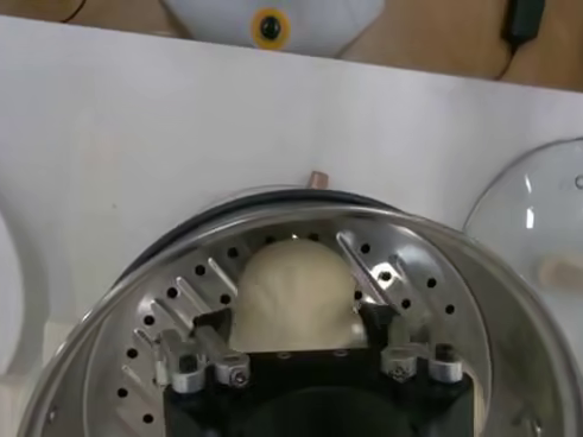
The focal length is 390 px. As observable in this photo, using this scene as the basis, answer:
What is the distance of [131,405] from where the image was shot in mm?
258

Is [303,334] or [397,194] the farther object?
[397,194]

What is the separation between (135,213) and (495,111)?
0.392 metres

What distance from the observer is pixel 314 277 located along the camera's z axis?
24.1 cm

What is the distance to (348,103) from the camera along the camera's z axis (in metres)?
0.398

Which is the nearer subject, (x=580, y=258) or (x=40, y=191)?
(x=40, y=191)

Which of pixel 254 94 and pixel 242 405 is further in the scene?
pixel 254 94

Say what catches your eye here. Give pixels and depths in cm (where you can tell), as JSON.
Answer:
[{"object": "perforated tray", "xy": [417, 286]}, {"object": "baozi", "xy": [295, 286], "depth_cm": 23.8}]

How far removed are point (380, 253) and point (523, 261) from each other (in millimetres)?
281

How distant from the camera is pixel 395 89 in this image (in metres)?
0.406

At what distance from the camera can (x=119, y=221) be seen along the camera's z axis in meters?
0.377

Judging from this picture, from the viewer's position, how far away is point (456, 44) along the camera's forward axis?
1078mm

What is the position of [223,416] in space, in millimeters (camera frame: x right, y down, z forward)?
(-23, 66, 129)

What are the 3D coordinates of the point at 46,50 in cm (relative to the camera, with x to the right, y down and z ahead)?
(-21.5, -14.7, 33.5)

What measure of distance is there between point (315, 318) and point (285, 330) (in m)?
0.019

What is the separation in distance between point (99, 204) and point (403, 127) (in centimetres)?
31.5

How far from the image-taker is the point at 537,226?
449 mm

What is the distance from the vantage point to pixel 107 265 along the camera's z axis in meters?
0.387
